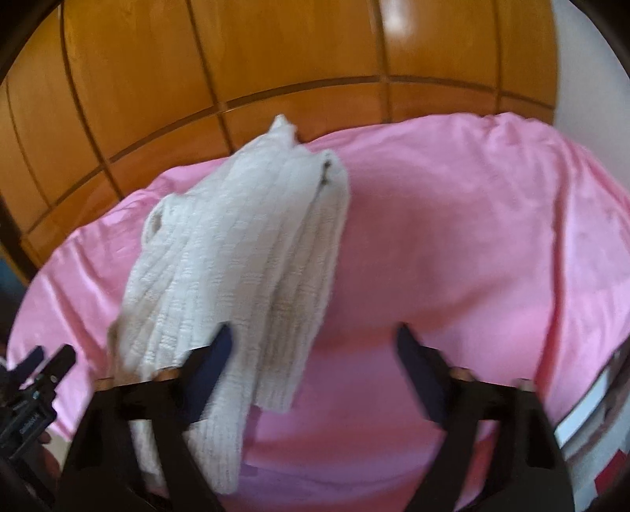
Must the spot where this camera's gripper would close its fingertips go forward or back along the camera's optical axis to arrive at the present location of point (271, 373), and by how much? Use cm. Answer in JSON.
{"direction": "forward", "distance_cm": 3.3}

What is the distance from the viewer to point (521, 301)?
17.6 cm

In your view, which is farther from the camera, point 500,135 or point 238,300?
point 500,135

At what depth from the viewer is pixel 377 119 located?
1.656 ft

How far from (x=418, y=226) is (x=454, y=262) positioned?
0.06 meters

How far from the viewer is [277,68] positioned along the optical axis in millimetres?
394

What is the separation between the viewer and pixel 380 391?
15.9cm

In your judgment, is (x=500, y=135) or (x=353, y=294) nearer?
(x=353, y=294)

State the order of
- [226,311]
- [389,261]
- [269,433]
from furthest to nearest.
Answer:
[389,261], [226,311], [269,433]

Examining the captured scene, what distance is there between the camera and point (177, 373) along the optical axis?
0.242ft

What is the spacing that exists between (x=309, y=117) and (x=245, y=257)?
0.43 meters

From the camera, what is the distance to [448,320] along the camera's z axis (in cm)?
18.4

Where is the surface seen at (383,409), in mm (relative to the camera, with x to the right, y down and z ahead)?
(50, 109, 149)

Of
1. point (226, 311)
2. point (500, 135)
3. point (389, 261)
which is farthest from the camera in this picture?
point (500, 135)

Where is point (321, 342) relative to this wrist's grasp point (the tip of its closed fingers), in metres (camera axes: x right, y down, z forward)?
(0.003, 0.030, 0.062)

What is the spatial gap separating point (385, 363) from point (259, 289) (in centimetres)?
12.0

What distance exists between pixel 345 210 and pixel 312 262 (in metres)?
0.10

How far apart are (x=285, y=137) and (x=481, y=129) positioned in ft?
1.55

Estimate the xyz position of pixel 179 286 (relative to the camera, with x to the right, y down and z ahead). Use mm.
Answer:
(-140, 25, 219)

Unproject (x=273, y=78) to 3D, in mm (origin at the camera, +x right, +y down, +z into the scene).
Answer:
(-93, -402, 411)

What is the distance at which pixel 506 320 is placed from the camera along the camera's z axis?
168mm

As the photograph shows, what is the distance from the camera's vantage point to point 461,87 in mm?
430

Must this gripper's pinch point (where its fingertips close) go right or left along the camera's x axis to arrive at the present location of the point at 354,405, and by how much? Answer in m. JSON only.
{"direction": "right", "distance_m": 0.028}

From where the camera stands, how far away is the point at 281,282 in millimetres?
209

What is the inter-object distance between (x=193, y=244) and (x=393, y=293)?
22.4 centimetres

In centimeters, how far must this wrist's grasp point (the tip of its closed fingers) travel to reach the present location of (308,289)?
7.3

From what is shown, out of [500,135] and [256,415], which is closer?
[256,415]
